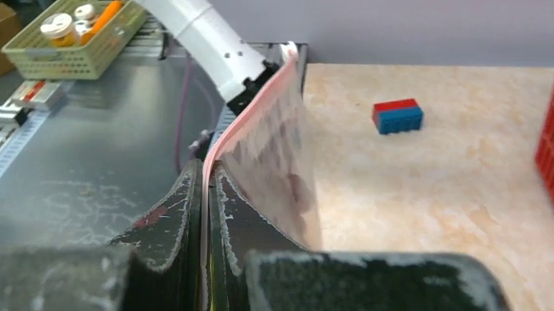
Question: To grasp the small blue-and-red block at [395, 114], what opening width is needed (centimetres)? Round it.
Answer: Roughly 5 cm.

Question: How long is the small blue-and-red block at [395, 114] from one end to the other (centimetres)? Round it.
Answer: Roughly 7 cm.

Question: What distance separates the small blue-and-red block at [395, 114] from the camera (centimetres)? Round it.
Answer: Roughly 62 cm.

